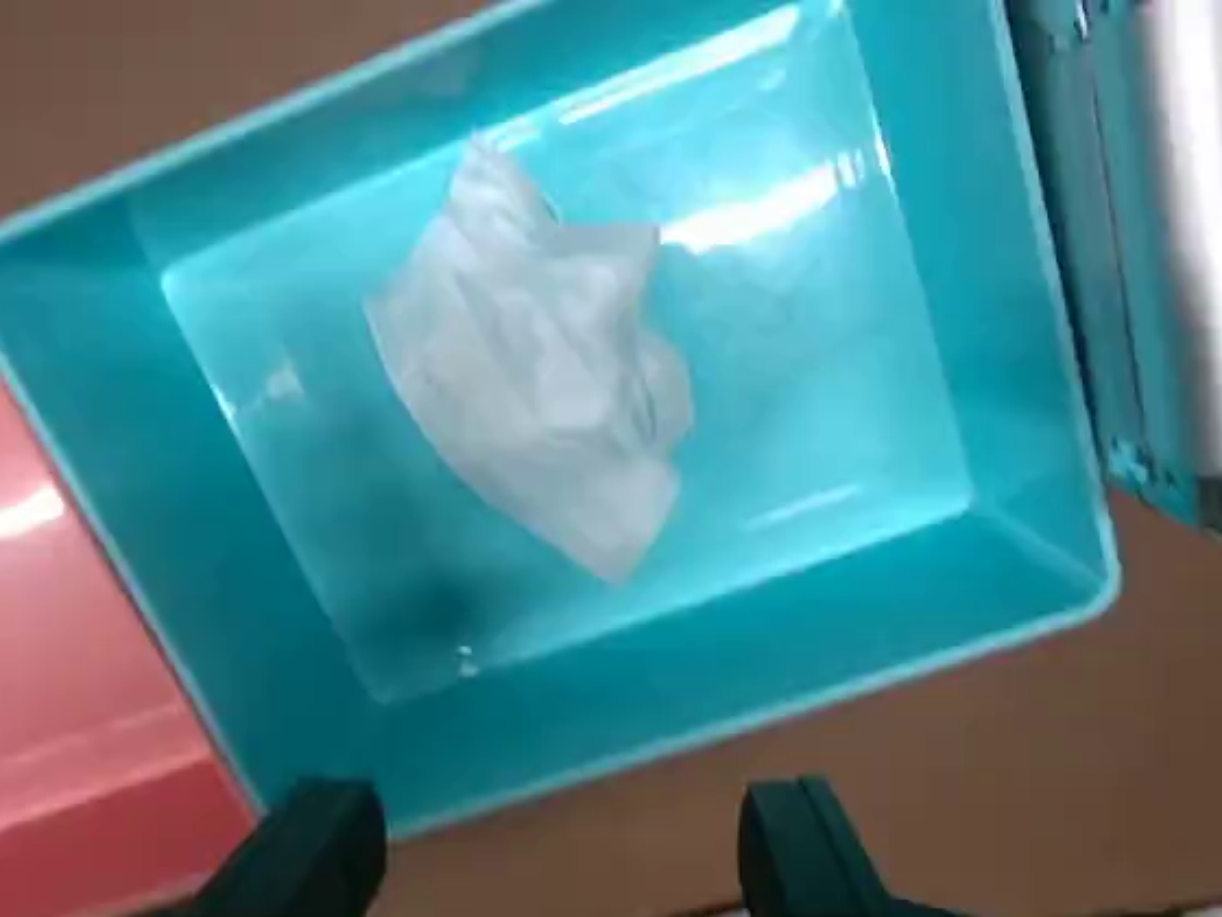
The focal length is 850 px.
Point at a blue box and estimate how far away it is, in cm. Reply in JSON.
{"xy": [786, 656], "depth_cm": 32.7}
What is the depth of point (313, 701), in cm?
36.7
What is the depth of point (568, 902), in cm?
44.8
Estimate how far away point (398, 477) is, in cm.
37.6
